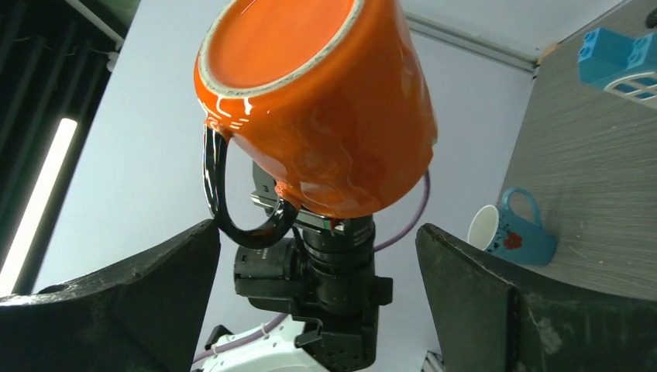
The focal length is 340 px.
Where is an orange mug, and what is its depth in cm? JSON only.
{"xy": [311, 84], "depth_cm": 10.6}
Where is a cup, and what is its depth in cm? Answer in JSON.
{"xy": [514, 238], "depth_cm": 48.8}
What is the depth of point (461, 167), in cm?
79.4
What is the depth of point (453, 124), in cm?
79.6
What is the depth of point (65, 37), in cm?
209.9
